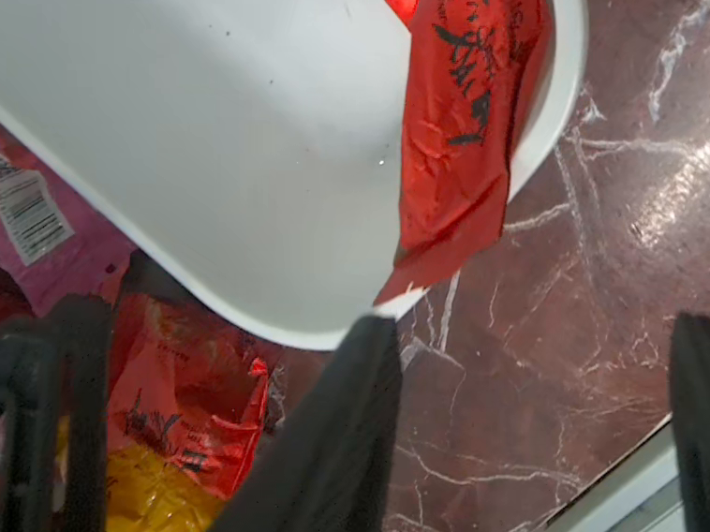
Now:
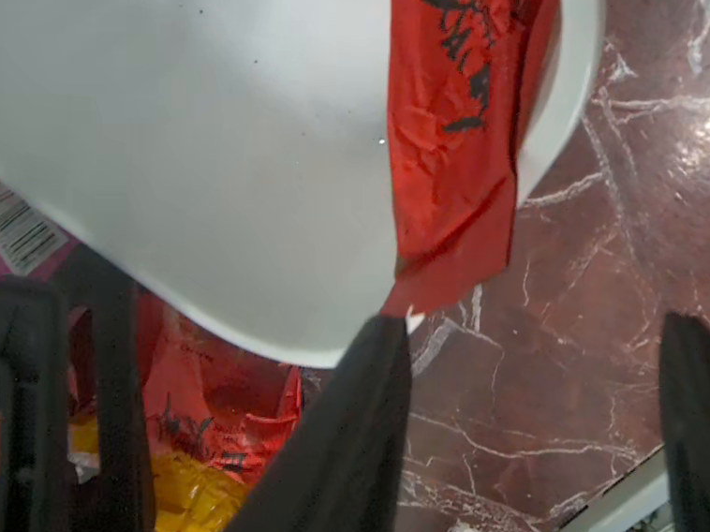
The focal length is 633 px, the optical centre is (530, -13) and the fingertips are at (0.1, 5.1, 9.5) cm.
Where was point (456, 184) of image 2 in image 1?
[457, 185]
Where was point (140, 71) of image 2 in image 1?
[171, 81]
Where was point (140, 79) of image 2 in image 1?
[170, 88]
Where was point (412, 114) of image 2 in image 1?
[423, 127]
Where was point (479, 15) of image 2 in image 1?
[483, 52]
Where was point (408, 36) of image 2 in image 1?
[424, 64]
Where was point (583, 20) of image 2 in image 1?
[569, 62]
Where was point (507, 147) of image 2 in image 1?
[502, 156]
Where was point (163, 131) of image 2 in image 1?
[187, 135]
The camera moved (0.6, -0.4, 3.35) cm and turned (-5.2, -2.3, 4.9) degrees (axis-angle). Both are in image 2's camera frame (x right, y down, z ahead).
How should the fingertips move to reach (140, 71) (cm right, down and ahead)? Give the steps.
Match in image 1: (171, 81)
Lens distortion: small
Without the rotation = (171, 81) rotated by (5.2, 2.3, -4.9) degrees = (214, 50)
Disparity in x = 214 - 140 = 74 px
Pixels from centre = 214 - 530 = -316 px
Depth = (focal length × move right - pixels from centre × move ahead) / disparity = (633 × 0.6 - (-316) × 3.35) / 74 = (379.8 - (-1058.6)) / 74 = 1438.4 / 74 = 19.4 cm
Right of the camera ≈ -11.9 cm
Down from the camera ≈ 2.4 cm
Offset = (right, down, depth) - fingertips = (-11.9, 2.4, 19.4) - (0.1, 5.1, 9.5) = (-12.0, -2.7, 9.9) cm
Would the fingertips close on that exact spot? no
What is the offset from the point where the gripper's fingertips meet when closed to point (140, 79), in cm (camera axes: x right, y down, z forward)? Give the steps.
Match in image 1: (170, 88)
Lens distortion: small
Without the rotation = (170, 88) rotated by (5.2, 2.3, -4.9) degrees = (214, 57)
Disparity in x = 214 - 140 = 74 px
Pixels from centre = 214 - 530 = -316 px
Depth = (focal length × move right - pixels from centre × move ahead) / disparity = (633 × 0.6 - (-316) × 3.35) / 74 = (379.8 - (-1058.6)) / 74 = 1438.4 / 74 = 19.4 cm
Right of the camera ≈ -11.9 cm
Down from the camera ≈ 2.6 cm
Offset = (right, down, depth) - fingertips = (-11.9, 2.6, 19.4) - (0.1, 5.1, 9.5) = (-12.0, -2.5, 9.9) cm
Would the fingertips close on that exact spot? no
